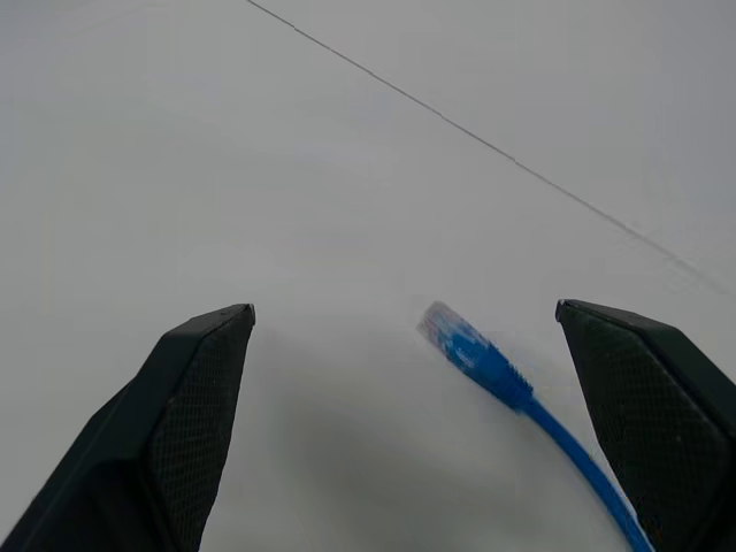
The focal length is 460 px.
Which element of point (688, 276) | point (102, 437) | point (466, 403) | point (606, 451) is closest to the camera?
point (102, 437)

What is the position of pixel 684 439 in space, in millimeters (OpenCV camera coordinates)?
(44, 23, 62)

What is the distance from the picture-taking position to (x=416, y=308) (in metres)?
0.15

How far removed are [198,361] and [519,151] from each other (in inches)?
7.43

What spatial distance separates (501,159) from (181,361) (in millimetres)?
181

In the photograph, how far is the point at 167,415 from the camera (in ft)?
0.20

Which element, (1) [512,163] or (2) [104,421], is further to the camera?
(1) [512,163]

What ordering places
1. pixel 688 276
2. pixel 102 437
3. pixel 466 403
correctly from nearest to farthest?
pixel 102 437
pixel 466 403
pixel 688 276

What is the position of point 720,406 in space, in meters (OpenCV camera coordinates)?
(0.047, 0.017, 0.059)

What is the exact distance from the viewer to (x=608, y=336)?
82 millimetres

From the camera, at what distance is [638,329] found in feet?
0.24

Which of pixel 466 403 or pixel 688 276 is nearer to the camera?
pixel 466 403

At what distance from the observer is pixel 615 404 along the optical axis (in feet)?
0.26

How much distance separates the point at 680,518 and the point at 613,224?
16.6cm

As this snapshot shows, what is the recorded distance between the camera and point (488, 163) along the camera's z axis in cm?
20.6

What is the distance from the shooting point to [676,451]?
2.49 inches

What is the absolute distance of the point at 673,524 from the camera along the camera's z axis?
0.06m

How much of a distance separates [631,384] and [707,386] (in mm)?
13

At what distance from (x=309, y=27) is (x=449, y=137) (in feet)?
0.29

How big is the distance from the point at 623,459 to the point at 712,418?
0.02 meters

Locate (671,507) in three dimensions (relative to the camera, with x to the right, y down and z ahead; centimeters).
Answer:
(4.4, 3.3, 6.4)

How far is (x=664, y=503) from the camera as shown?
66mm
